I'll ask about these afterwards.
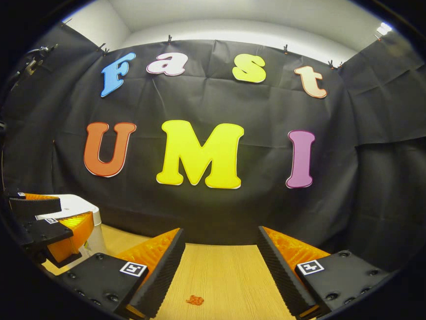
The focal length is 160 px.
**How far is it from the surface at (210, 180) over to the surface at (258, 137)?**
It's about 310 mm.

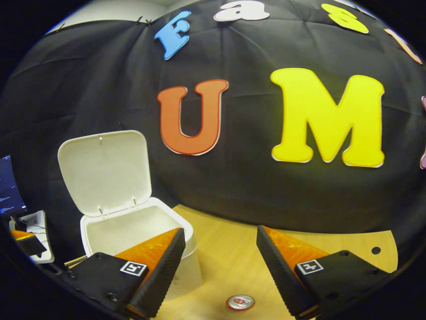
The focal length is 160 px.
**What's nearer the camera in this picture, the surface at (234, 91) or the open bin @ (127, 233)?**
That would be the open bin @ (127, 233).

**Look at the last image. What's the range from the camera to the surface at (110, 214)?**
The camera is 289 mm from the surface at (110, 214).

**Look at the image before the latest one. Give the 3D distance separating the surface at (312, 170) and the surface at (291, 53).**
roughly 1030 mm

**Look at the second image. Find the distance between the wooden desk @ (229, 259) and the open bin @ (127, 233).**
Just about 343 mm.

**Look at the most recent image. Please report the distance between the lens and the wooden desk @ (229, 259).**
The camera is 434 mm from the wooden desk @ (229, 259).

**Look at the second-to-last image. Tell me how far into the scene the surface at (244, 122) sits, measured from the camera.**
Its depth is about 702 mm.

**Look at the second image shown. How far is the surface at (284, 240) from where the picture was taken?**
The surface at (284, 240) sits about 105 mm away.

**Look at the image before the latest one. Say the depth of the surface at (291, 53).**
Close to 826 mm.

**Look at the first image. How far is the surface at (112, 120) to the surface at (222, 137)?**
approx 603 mm

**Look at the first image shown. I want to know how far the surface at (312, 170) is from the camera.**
Somewhere near 673 mm.

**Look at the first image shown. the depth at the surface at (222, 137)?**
The depth is 689 mm.

